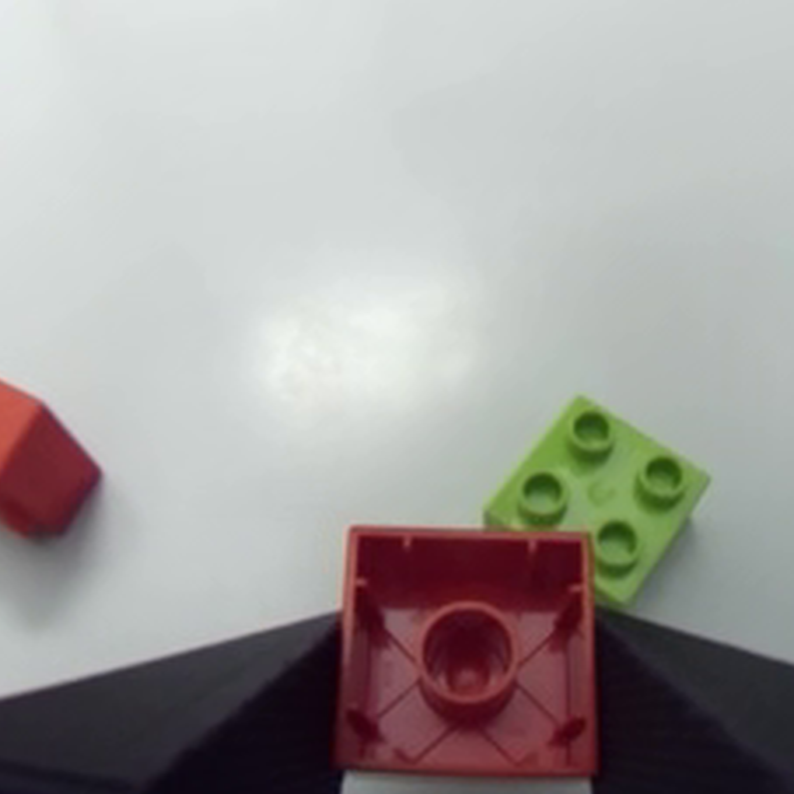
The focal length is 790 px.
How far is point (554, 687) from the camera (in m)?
0.10
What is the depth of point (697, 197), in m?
0.21
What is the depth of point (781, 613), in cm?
14.9
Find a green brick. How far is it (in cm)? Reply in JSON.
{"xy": [603, 480], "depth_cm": 14.5}
